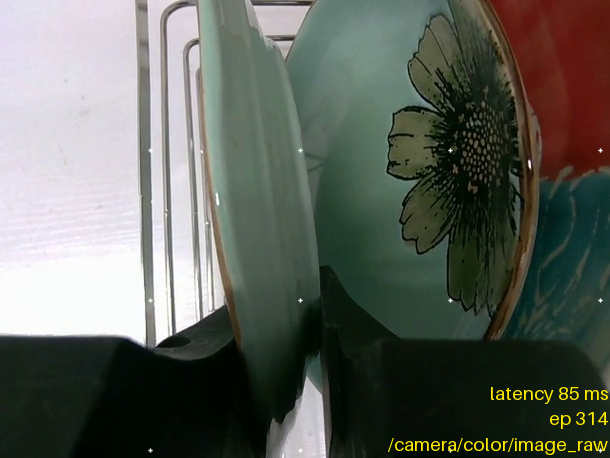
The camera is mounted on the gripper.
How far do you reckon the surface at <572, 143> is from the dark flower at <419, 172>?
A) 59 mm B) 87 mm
A)
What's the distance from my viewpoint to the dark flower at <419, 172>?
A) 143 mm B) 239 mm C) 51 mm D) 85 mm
A)
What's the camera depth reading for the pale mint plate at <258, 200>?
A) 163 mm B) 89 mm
B)
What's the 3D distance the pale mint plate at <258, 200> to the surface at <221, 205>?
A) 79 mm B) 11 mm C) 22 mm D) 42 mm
B)
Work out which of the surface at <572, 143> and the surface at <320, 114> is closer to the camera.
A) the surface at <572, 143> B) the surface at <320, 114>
A)
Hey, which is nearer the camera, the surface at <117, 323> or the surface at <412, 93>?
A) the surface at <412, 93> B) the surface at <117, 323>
A)
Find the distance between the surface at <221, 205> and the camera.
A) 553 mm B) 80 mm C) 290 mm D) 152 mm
B)
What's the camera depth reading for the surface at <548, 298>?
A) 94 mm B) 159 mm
A)
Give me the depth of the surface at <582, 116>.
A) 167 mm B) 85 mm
B)
